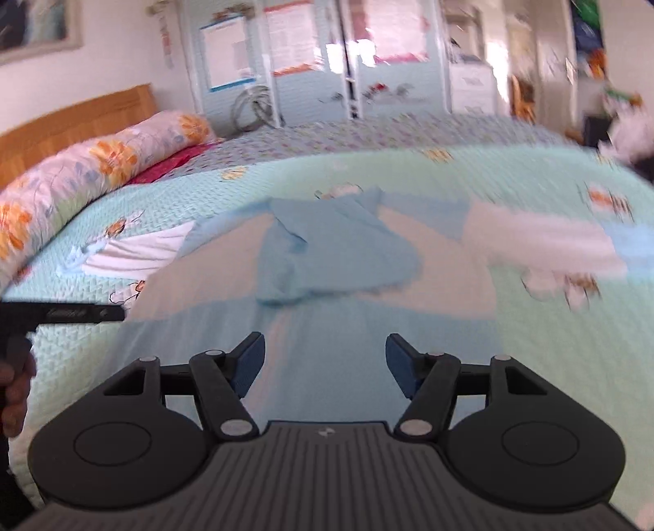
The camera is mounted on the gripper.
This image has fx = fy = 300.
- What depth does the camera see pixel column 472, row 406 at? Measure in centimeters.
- 16.1 centimeters
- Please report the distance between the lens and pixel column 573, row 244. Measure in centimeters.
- 31.5 centimeters
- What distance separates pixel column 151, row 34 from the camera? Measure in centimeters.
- 145.7 centimeters
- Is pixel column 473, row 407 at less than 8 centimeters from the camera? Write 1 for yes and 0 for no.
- 0
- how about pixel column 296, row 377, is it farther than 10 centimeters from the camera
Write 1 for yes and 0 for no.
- 1
